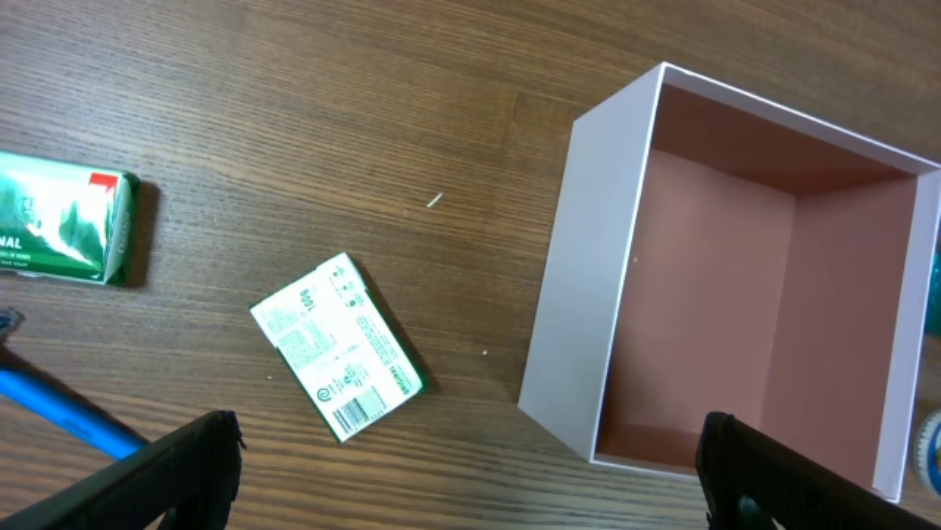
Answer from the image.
- the green packet near <66, 227> left-right offset relative to the gripper: left 7 inches
- fingers to the green packet near <66, 227> forward along the approach axis: 5 inches
